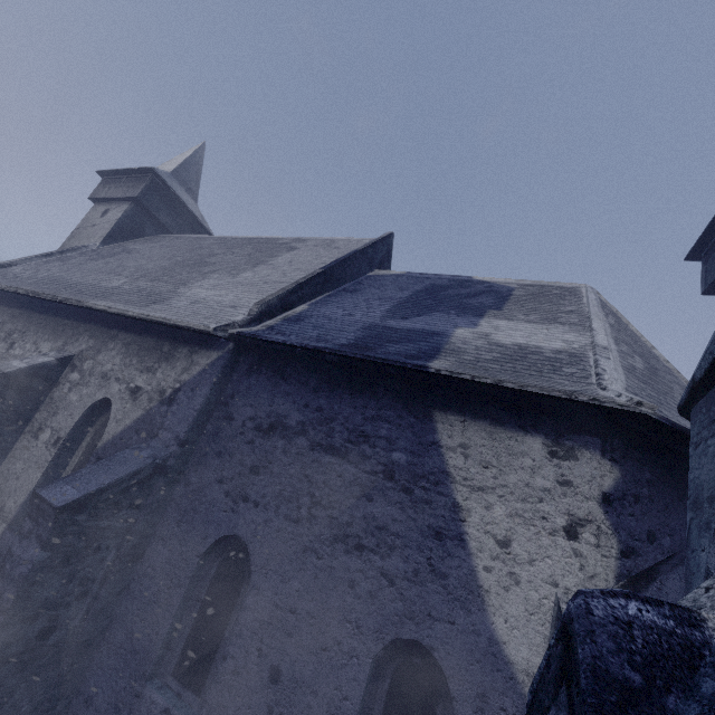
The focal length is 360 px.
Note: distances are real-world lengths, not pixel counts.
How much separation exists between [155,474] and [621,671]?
6.26 metres

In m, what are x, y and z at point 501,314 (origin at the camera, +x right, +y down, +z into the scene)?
(2.92, -0.87, 7.27)

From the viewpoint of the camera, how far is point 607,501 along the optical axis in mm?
4160

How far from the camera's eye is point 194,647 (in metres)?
5.10

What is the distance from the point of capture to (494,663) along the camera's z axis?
379 centimetres

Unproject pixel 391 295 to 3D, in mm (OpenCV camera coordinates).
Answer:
(845, -1538, 8867)

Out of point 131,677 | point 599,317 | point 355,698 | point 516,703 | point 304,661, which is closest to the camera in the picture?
point 516,703

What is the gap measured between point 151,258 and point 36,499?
1013 centimetres

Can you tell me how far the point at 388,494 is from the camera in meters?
4.90

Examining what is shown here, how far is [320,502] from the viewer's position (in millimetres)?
5180

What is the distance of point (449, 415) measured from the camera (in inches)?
200

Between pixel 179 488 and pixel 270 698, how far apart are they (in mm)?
3279

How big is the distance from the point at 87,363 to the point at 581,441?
9510 mm

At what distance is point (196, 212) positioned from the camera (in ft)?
63.0

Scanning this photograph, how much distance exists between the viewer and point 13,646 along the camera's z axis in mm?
4469

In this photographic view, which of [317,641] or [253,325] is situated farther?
[253,325]

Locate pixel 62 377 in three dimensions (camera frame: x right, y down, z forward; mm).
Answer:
(-6677, 442, 8078)

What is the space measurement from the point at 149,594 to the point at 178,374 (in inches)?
141

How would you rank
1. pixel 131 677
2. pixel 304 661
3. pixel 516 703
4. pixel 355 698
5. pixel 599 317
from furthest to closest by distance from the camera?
1. pixel 599 317
2. pixel 131 677
3. pixel 304 661
4. pixel 355 698
5. pixel 516 703

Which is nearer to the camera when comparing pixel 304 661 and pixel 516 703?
pixel 516 703

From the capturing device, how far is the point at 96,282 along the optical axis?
1046 cm

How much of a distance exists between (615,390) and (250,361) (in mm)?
5708

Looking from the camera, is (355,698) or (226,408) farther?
(226,408)
